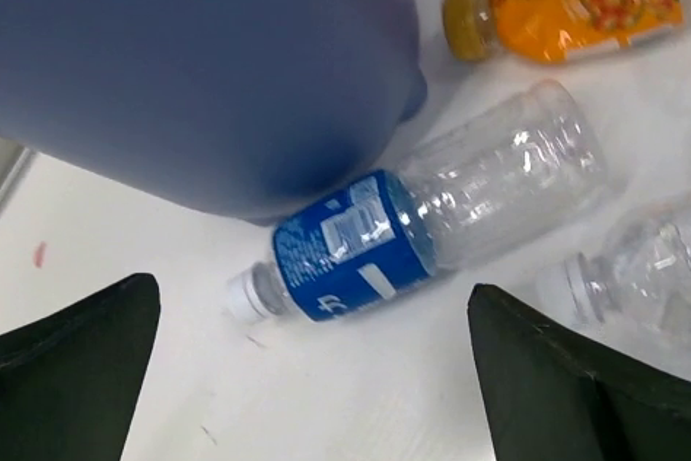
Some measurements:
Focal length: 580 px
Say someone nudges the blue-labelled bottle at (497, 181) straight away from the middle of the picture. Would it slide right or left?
right

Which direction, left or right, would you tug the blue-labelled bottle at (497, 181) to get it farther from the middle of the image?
right

